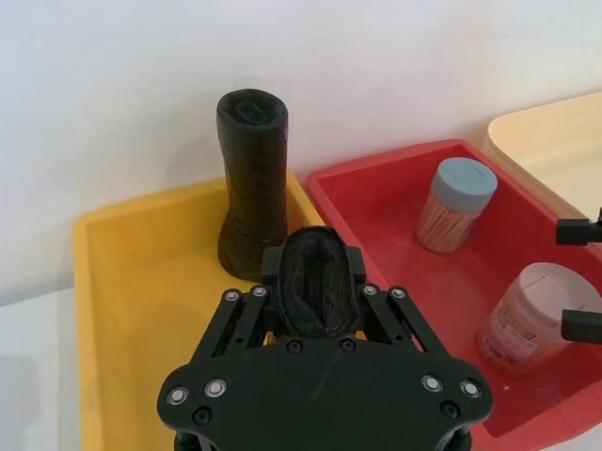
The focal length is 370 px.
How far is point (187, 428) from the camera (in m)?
0.091
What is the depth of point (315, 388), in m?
0.100
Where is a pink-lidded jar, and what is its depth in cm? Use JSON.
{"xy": [519, 338], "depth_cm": 25.5}
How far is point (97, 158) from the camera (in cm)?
27.3
